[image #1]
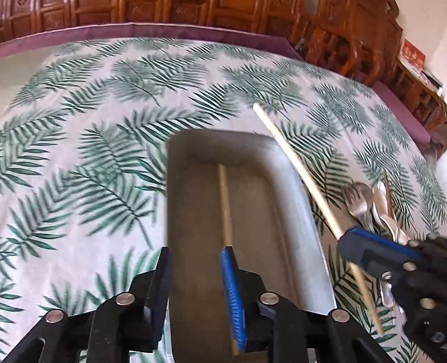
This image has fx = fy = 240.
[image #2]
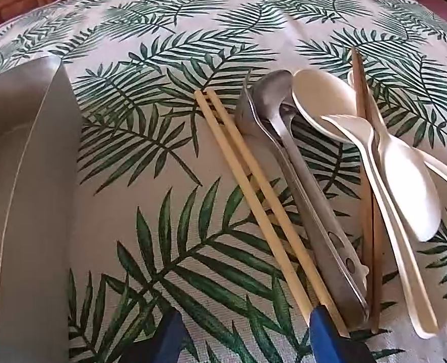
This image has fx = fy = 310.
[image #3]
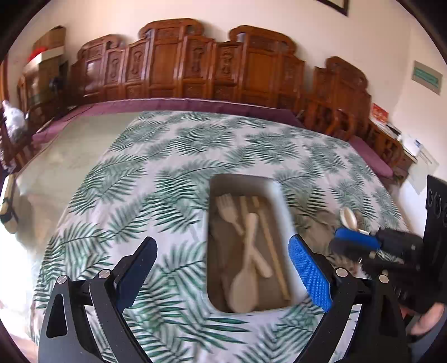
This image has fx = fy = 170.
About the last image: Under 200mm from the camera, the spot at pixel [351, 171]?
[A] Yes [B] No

[B]

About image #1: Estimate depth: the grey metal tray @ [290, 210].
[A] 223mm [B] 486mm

[A]

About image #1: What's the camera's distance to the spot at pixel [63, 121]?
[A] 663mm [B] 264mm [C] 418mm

[B]

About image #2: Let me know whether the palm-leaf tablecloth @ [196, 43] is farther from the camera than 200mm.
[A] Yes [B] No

[A]

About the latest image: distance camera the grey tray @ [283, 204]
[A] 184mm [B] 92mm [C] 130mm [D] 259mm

[D]

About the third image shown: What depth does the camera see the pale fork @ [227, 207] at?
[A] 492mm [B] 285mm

[B]

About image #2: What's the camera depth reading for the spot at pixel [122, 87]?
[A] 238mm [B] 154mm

[A]

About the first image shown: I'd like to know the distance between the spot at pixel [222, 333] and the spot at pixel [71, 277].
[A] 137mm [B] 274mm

[A]

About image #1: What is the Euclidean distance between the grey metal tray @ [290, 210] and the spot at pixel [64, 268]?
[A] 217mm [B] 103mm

[A]

